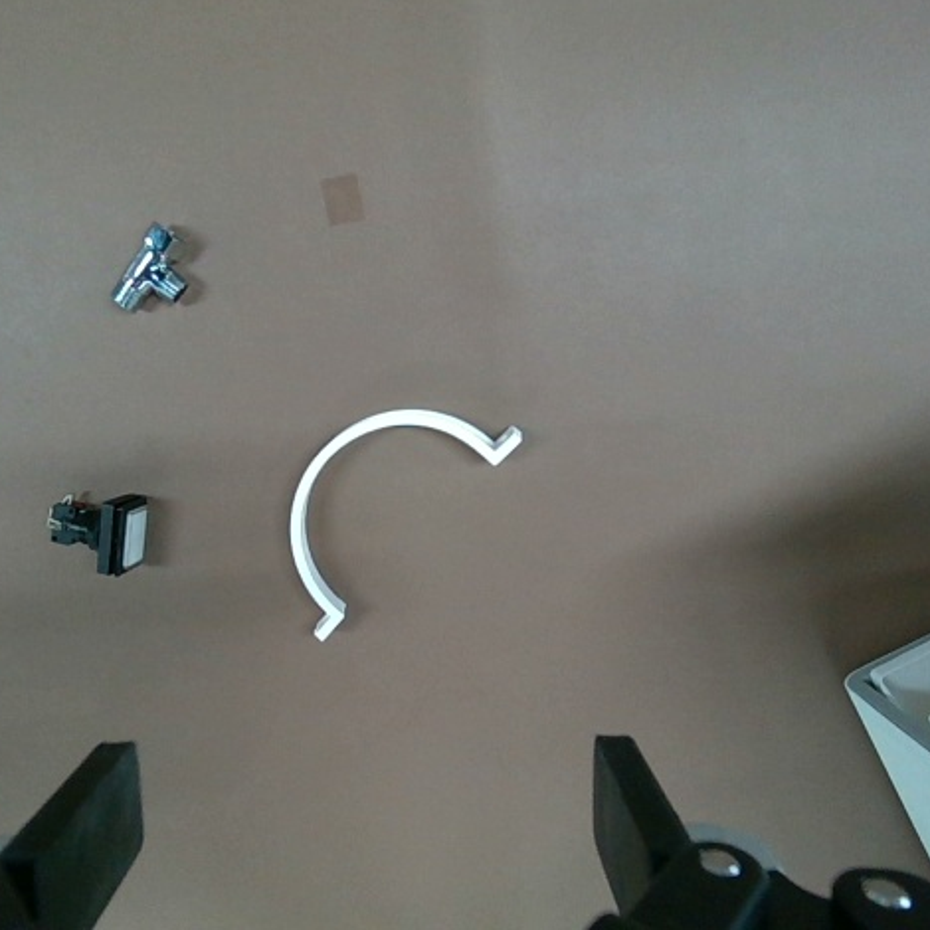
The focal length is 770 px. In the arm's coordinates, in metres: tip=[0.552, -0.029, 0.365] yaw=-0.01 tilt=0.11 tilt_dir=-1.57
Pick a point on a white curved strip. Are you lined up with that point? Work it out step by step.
White curved strip: pixel (495, 450)
Spot straight below the gripper: (403, 447)
Gap right in the image ≈ 0.061 m
Gap up in the image ≈ 0.001 m
Image right, in the arm's axes = (cos(yaw), sin(yaw)) = (cos(-0.01), sin(-0.01)) = (1.000, -0.010)
Image up, in the arm's axes = (-sin(yaw), cos(yaw)) = (0.010, 1.000)
Move = gap right × image right + gap up × image up = 0.061 × (1.000, -0.010) + 0.001 × (0.010, 1.000) = (0.061, 0.000) m
Goal = tip + move = (0.552, -0.029) + (0.061, 0.000) = (0.613, -0.029) m
Length of the move = √(0.061² + 0.000²) = 0.061 m
Lined up (within 0.02 m)? 0.061 ≥ 0.02, so no
